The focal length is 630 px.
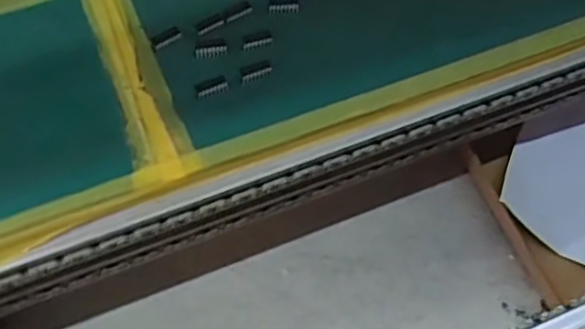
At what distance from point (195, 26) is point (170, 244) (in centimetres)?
13.7

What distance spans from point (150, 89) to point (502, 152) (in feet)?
0.836

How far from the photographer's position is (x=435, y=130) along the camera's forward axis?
15.23 inches

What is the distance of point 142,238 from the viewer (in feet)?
1.132

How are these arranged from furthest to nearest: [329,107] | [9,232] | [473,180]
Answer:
[473,180] → [329,107] → [9,232]

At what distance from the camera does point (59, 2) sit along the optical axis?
0.410 meters

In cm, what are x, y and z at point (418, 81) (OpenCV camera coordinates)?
(7.5, -4.9, 37.7)

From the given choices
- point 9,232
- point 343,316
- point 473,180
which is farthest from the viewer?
point 473,180

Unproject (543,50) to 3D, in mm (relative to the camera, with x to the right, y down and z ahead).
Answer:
(155, -71, 394)

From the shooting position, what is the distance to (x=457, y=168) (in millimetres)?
478

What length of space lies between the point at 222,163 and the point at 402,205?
173 millimetres

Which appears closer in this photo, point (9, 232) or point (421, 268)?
point (9, 232)

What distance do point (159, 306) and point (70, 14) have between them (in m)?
0.202

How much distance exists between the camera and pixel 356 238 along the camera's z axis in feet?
1.485

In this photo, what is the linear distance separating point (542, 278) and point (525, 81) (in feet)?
0.464

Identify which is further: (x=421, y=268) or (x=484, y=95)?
(x=421, y=268)

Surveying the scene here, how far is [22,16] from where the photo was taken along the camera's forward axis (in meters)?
0.405

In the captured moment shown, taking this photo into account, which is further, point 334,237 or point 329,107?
point 334,237

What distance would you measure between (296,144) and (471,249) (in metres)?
0.173

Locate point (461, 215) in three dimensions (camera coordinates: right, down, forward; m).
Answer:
(0.124, 0.037, 0.462)

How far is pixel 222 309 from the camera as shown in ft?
1.387

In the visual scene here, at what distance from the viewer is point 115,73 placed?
1.256 ft

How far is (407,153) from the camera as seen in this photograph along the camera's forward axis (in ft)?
1.306
